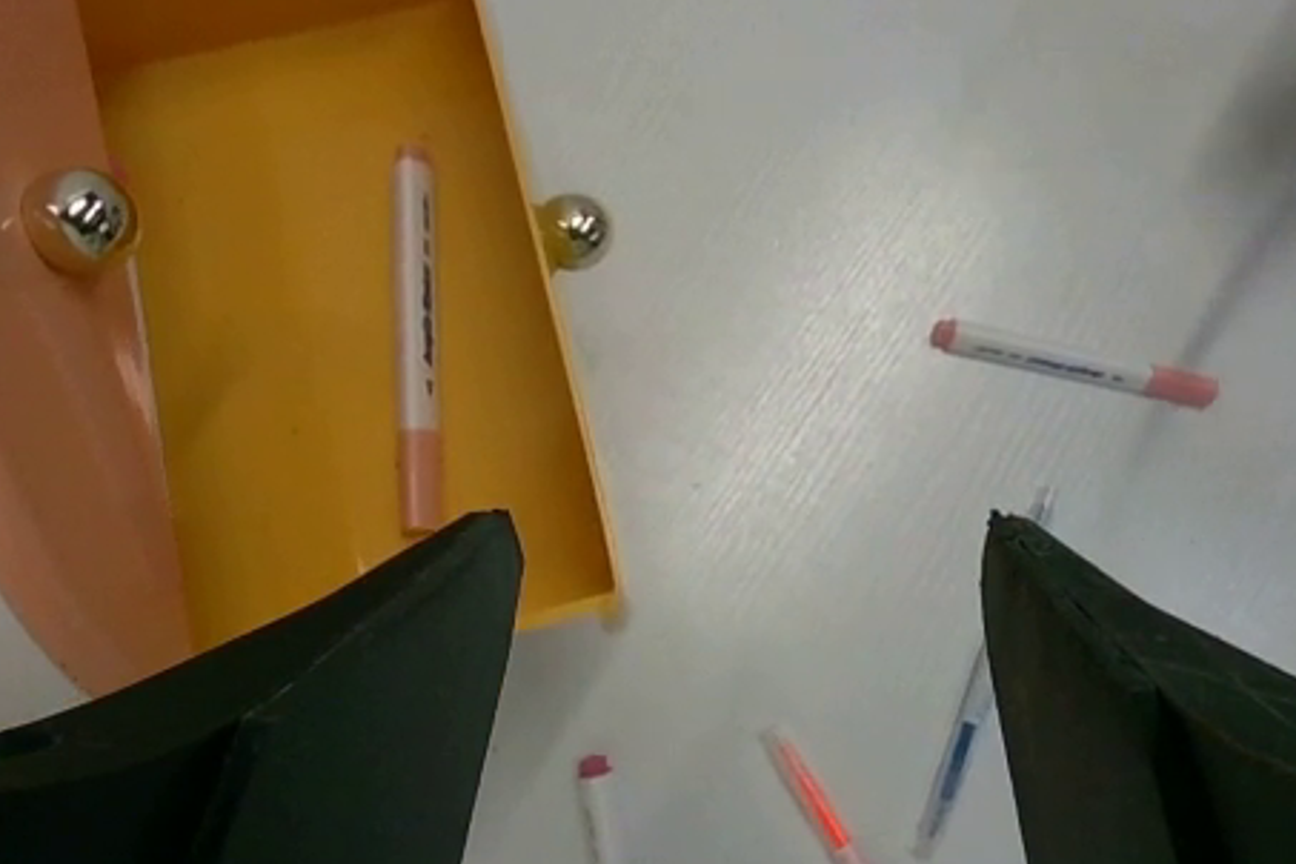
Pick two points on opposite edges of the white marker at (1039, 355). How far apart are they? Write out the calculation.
Physical span ≈ 12.4 cm
Opposite edges: (931, 331), (1213, 394)
Span in the image = √((1213 - 931)² + (394 - 331)²) = 289 px
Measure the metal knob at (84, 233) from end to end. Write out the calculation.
Physical span ≈ 2.1 cm
Opposite edges: (64, 173), (97, 270)
Span in the image = √((97 - 64)² + (270 - 173)²) = 102 px
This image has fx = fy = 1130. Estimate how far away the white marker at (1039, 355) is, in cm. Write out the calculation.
Depth = focal length · physical span / span in the image = 1130 · 12.4 / 289 = 48.5 cm
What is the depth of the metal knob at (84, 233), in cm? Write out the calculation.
Depth = focal length · physical span / span in the image = 1130 · 2.1 / 102 = 23.3 cm
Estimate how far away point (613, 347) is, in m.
0.460
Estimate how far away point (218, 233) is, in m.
0.349
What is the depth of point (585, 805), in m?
0.424
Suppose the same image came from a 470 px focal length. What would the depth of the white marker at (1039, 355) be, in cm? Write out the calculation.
Depth = focal length · physical span / span in the image = 470 · 12.4 / 289 = 20.2 cm
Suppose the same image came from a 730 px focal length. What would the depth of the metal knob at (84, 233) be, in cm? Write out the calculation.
Depth = focal length · physical span / span in the image = 730 · 2.1 / 102 = 15.0 cm
